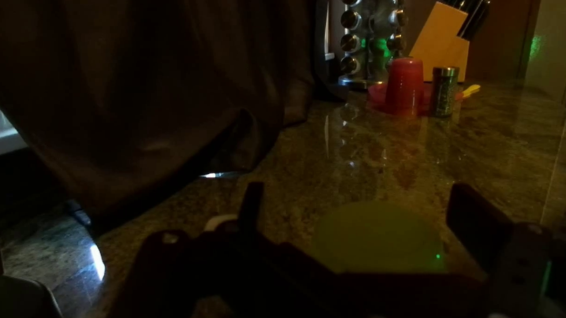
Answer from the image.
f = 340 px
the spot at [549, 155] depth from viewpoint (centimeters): 44
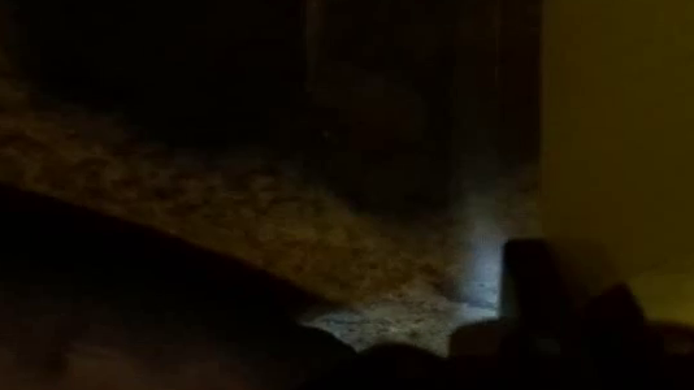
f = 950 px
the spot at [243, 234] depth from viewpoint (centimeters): 34
